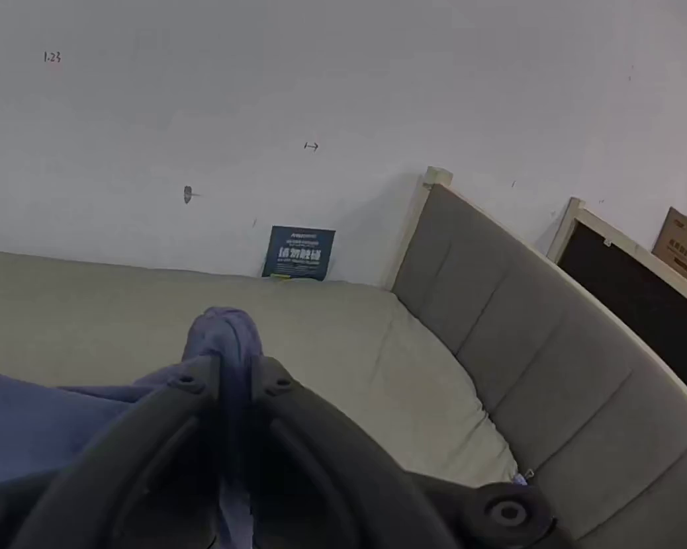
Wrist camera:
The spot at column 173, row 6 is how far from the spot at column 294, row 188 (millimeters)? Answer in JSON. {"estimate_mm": 502}
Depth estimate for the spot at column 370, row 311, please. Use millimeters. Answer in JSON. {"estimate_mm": 932}
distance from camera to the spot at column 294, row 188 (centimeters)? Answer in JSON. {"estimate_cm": 88.7}
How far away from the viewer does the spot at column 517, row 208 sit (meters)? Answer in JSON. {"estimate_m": 1.262}
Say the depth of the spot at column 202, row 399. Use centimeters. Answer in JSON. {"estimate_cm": 8.7}
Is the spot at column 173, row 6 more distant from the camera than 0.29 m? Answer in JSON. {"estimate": true}
